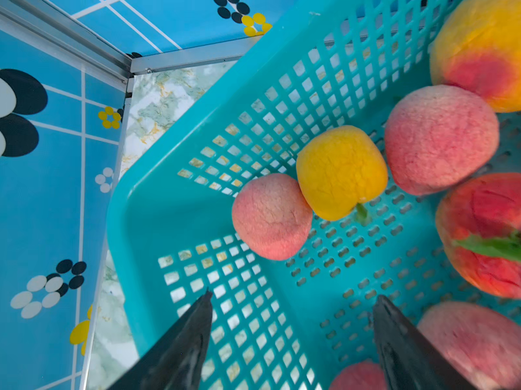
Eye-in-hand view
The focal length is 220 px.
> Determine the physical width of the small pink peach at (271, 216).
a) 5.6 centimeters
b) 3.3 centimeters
a
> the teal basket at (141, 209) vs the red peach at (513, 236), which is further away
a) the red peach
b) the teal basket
b
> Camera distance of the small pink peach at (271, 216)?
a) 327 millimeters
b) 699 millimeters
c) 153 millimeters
c
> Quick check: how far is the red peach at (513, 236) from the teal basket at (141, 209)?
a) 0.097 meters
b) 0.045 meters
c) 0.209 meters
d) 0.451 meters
c
